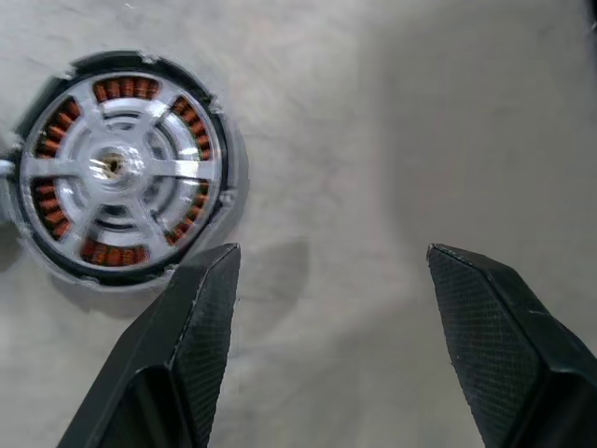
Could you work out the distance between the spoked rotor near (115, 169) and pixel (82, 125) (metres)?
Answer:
About 0.019 metres.
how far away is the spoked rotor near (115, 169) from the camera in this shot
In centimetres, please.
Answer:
About 12.5 centimetres.
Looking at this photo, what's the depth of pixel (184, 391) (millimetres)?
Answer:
About 62 millimetres.
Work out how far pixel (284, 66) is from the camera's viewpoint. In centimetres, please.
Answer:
About 14.1 centimetres.
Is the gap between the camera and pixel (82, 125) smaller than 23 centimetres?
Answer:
Yes.
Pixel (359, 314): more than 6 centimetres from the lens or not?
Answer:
Yes.
